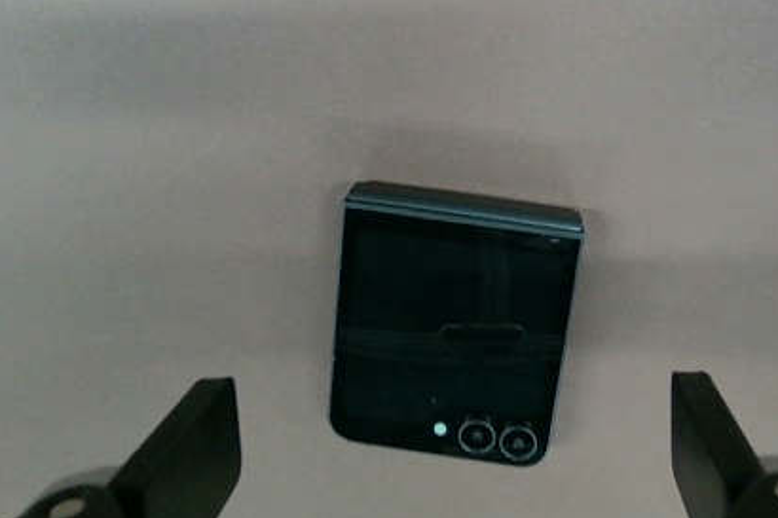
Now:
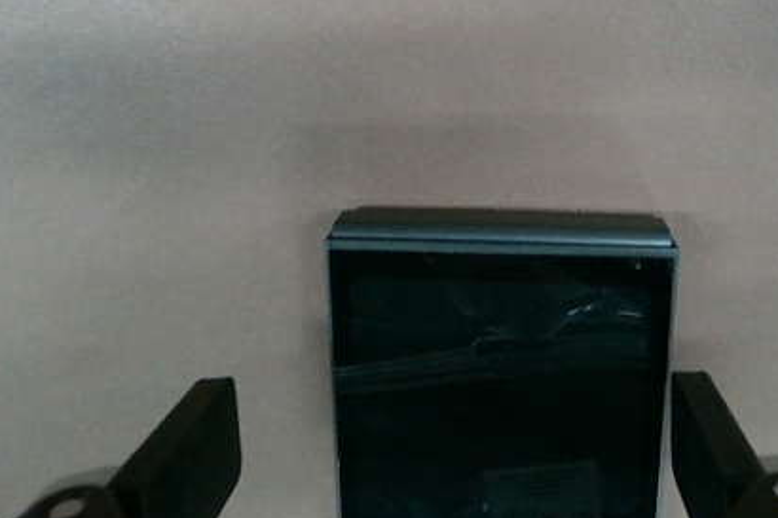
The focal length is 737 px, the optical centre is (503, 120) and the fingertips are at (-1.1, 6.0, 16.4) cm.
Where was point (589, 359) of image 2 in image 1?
[516, 304]
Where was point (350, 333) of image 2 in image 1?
[353, 268]
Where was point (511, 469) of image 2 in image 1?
[455, 376]
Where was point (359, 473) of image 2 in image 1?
[348, 367]
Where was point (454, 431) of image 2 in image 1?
[418, 345]
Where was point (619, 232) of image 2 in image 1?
[547, 218]
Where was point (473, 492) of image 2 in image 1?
[426, 389]
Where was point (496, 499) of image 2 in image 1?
[441, 396]
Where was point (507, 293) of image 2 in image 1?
[467, 252]
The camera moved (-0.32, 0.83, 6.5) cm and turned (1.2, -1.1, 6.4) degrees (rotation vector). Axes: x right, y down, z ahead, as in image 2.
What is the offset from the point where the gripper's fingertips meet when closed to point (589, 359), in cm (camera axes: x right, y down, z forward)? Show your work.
In image 1: (516, 304)
Lens distortion: small
With the camera's turn undone = (516, 304) rotated by (-1.2, 1.1, -6.4) degrees = (552, 317)
Disparity in y = 317 − 359 = -42 px
Pixels from centre = 317 − 120 = 197 px
Depth = (focal length × move down − pixels from centre × move ahead) / disparity = (737 × 0.83 − 197 × 6.5) / (-42) = (611.71 − 1280.5) / (-42) = -668.79 / (-42) = 15.9 cm
Right of the camera = (x − centre x) × depth / focal length = (589 − 503) × 15.9 / 737 = 1.9 cm
Down from the camera = (y − centre y) × depth / focal length = (359 − 120) × 15.9 / 737 = 5.2 cm
Offset = (right, down, depth) − fingertips = (1.9, 5.2, 15.9) − (-1.1, 6.0, 16.4) = (3.0, -0.8, -0.5) cm
Between the fingers? maybe
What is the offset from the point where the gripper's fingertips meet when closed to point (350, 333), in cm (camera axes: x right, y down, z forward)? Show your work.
In image 1: (353, 268)
Lens distortion: small
With the camera's turn undone = (353, 268) rotated by (-1.2, 1.1, -6.4) degrees = (385, 299)
Disparity in x = 385 − 350 = 35 px
Pixels from centre = 385 − 503 = -118 px
Depth = (focal length × move right − pixels from centre × move ahead) / disparity = (737 × (-0.32) − (-118) × 6.5) / 35 = (-235.84 − (-767)) / 35 = 531.16 / 35 = 15.2 cm
Right of the camera = (x − centre x) × depth / focal length = (350 − 503) × 15.2 / 737 = -3.2 cm
Down from the camera = (y − centre y) × depth / focal length = (333 − 120) × 15.2 / 737 = 4.4 cm
Offset = (right, down, depth) − fingertips = (-3.2, 4.4, 15.2) − (-1.1, 6.0, 16.4) = (-2.1, -1.6, -1.2) cm
Between the fingers? maybe
